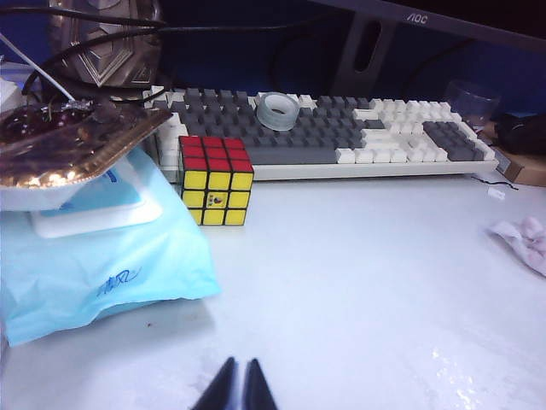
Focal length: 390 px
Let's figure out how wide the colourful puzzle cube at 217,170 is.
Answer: 5.5 centimetres.
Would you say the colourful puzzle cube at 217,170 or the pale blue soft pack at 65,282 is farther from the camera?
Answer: The colourful puzzle cube.
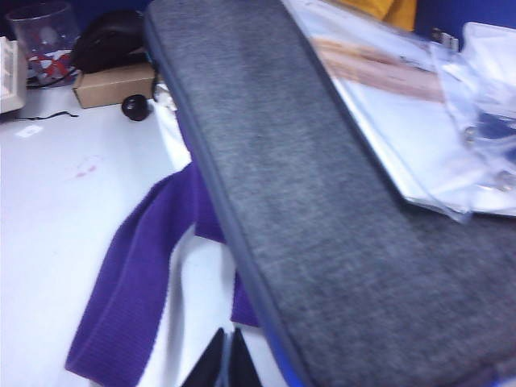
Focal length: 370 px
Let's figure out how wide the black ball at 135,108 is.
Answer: 2.6 centimetres.
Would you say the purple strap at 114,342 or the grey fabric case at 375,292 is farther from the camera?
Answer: The purple strap.
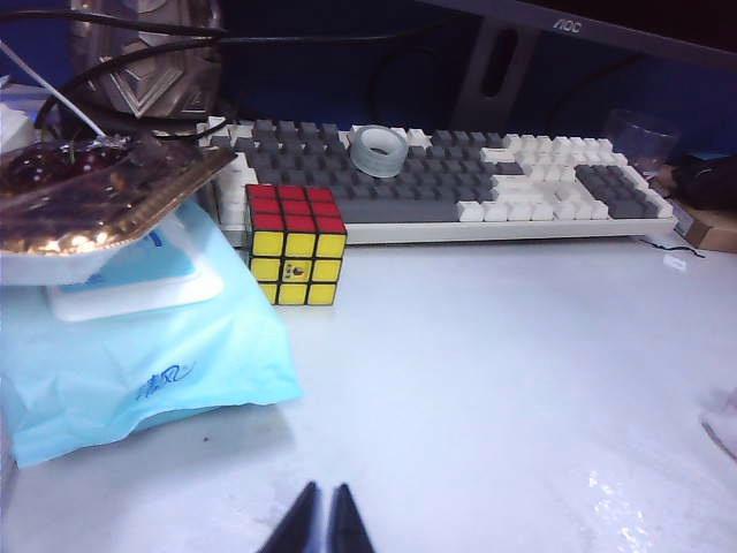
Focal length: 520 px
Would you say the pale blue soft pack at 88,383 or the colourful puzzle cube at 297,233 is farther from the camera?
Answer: The colourful puzzle cube.
